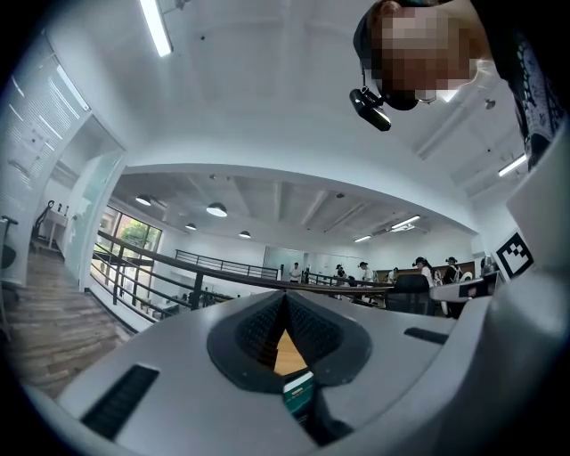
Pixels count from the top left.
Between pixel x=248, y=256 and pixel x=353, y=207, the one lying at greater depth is pixel x=248, y=256.
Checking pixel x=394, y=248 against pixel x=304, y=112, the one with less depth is pixel x=304, y=112.
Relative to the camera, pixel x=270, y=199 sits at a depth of 5.33 m.
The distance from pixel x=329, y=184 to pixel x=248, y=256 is 5.90 m.
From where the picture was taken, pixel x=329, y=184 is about 1.56 m away.
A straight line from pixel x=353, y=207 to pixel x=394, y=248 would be 3.01 m long.
